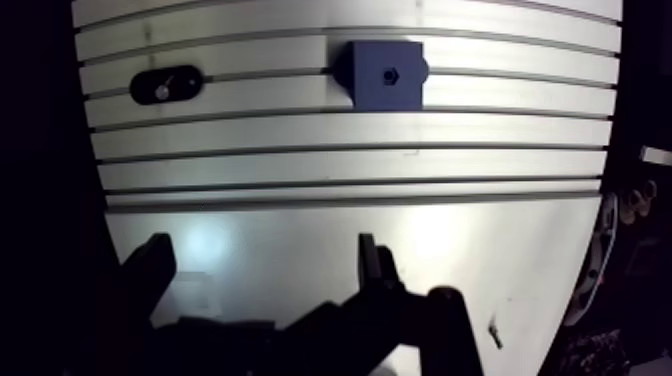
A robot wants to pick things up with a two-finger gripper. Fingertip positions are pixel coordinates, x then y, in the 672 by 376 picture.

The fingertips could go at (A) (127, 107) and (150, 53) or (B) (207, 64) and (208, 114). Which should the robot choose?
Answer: A

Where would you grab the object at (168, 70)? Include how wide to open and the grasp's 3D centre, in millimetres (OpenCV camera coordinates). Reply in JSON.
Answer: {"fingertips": [[143, 63], [151, 110]], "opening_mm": 65, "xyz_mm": [-244, -148, 450]}

